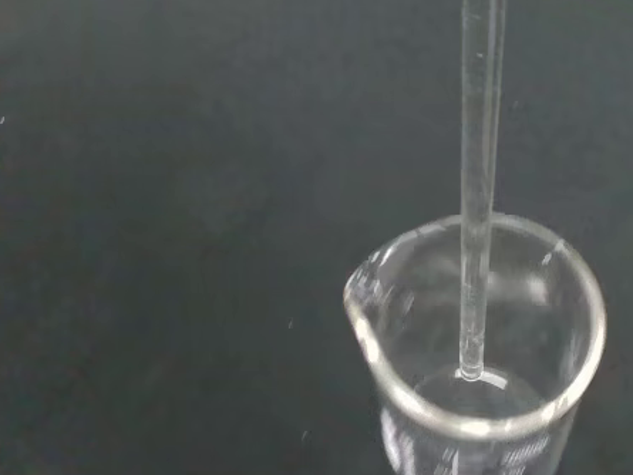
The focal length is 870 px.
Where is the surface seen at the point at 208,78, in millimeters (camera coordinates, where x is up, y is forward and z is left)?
(81, 446, 55)

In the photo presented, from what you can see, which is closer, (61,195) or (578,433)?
(578,433)

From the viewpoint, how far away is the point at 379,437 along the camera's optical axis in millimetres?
329

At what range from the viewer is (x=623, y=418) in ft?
1.054

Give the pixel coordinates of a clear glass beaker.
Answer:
[480, 373]

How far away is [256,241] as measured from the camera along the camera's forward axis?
0.387 meters

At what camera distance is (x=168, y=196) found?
0.406 meters

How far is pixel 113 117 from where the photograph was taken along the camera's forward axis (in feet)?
1.439

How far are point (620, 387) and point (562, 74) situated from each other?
16.6cm

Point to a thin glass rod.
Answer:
[480, 138]

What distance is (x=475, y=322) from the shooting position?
0.293 metres

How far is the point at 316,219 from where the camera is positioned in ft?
1.277

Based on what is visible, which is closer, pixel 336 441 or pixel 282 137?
pixel 336 441

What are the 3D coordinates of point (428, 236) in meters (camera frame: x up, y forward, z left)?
(0.000, 0.265, -0.035)

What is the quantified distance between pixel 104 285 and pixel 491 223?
0.190m

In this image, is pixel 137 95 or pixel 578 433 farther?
pixel 137 95

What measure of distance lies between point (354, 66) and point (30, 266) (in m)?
0.182

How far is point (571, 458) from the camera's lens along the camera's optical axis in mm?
315

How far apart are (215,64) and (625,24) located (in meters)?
0.210
